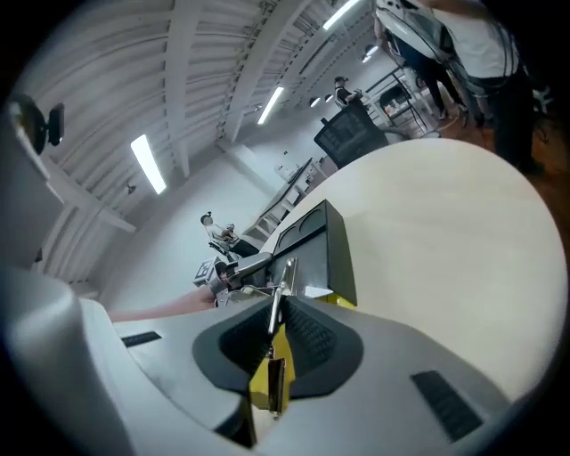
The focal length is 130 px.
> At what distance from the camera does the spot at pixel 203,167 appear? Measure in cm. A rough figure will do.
I'd say 285 cm.
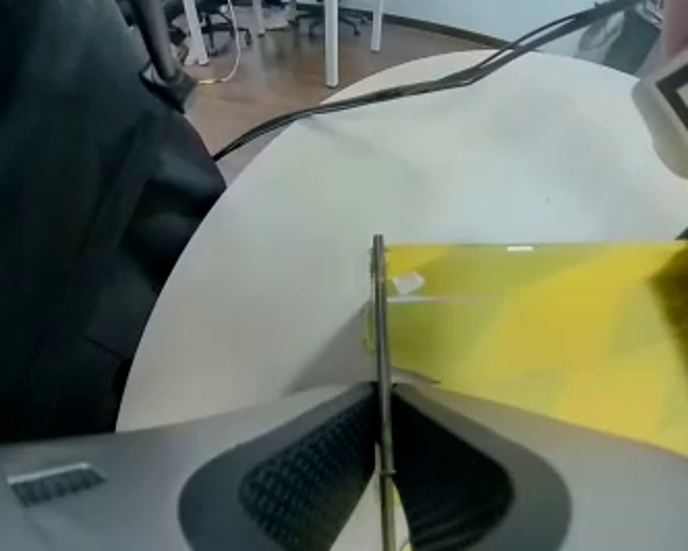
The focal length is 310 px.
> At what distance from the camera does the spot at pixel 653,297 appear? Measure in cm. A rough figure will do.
I'd say 14 cm.
